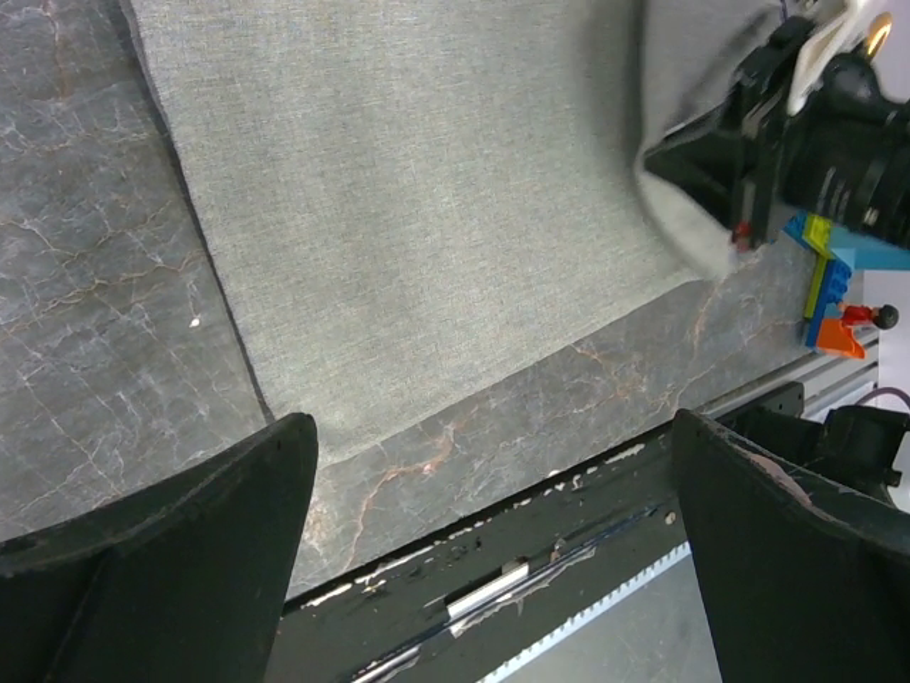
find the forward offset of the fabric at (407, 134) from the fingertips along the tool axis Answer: The remaining forward travel before the fingers are even with the fabric at (407, 134) is 9.0 in.
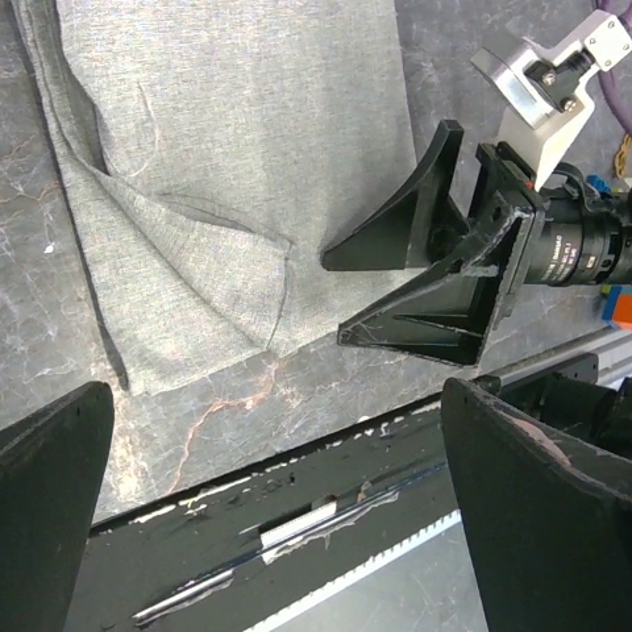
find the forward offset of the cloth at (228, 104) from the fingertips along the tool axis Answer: The remaining forward travel before the fingers are even with the cloth at (228, 104) is 9.2 in.
